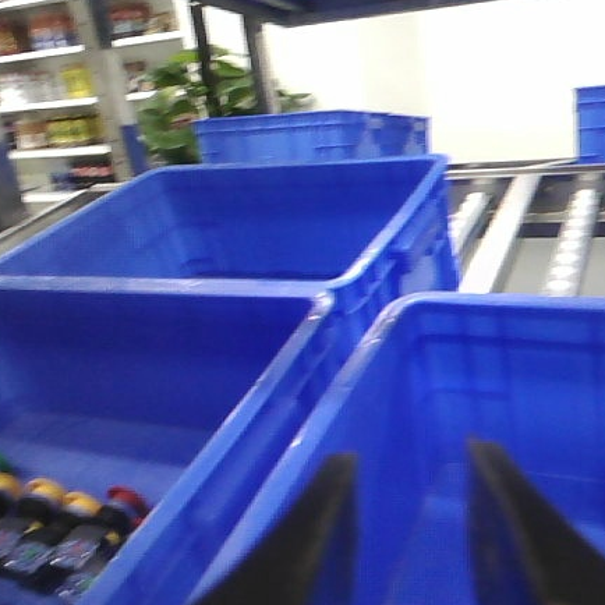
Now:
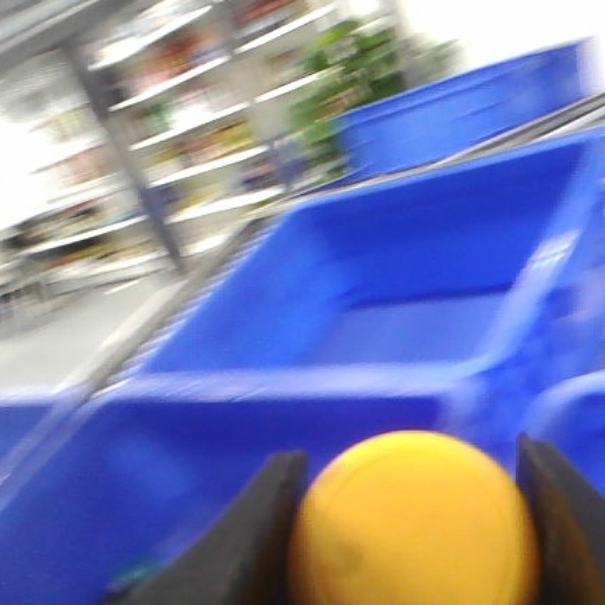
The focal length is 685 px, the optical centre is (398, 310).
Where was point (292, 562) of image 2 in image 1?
on the gripper
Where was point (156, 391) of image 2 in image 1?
[7, 283]
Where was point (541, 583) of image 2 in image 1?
on the gripper
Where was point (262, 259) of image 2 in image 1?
[123, 206]
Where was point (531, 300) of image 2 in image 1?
[383, 247]
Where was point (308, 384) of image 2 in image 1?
[178, 287]
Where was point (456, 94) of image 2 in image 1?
[313, 127]
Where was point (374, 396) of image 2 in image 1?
[242, 297]
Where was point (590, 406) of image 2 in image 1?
[421, 312]
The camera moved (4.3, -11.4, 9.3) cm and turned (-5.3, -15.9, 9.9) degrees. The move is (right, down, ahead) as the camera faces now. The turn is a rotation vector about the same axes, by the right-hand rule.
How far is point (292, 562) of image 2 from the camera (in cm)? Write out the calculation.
Match in image 1: it moves with the camera, so can't triangulate
Depth: about 9.8 cm
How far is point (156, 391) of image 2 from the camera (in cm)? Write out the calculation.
Match in image 1: (7, 283)
Lens distortion: small
Without the rotation = (7, 283) rotated by (5.3, 15.9, -9.9) degrees = (224, 271)
Disparity in y = 271 - 391 = -120 px
Pixels from centre = 271 - 310 = -39 px
Depth = (focal length * move down - pixels from centre * move ahead) / disparity = (685 * (-11.4) - (-39) * 9.3) / (-120) = (-7809 - (-362.7)) / (-120) = -7446.3 / (-120) = 62.1 cm
